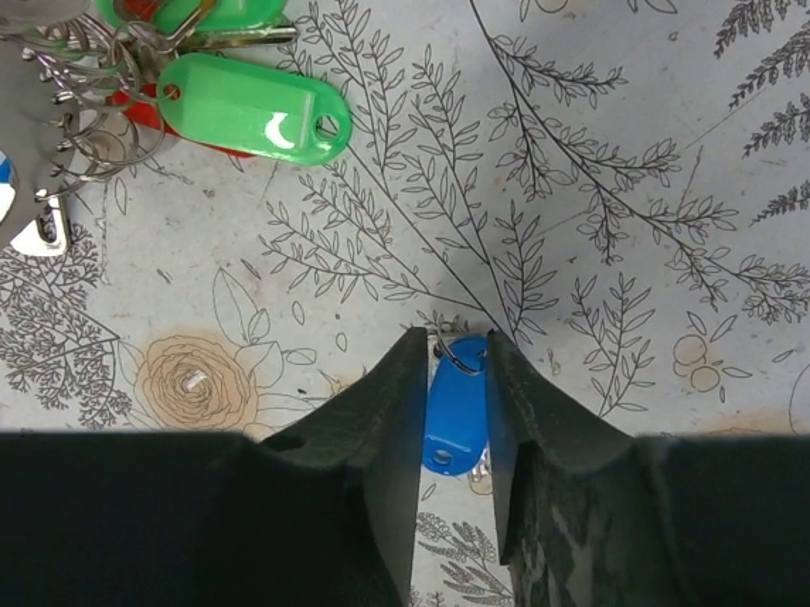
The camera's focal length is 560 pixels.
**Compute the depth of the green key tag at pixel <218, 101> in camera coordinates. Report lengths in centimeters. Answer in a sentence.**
The green key tag at pixel <218, 101> is at a depth of 13.9 cm.

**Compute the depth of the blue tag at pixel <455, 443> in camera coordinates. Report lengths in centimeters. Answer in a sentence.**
The blue tag at pixel <455, 443> is at a depth of 16.6 cm.

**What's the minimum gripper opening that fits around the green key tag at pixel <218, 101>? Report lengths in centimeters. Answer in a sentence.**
A grasp on the green key tag at pixel <218, 101> requires a jaw opening of about 2.2 cm.

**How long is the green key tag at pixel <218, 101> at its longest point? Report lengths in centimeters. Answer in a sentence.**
Taking its longest dimension, the green key tag at pixel <218, 101> measures about 4.9 cm.

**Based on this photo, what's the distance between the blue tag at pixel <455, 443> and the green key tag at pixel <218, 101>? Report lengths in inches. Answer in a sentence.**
The direct distance between the blue tag at pixel <455, 443> and the green key tag at pixel <218, 101> works out to 4.5 in.

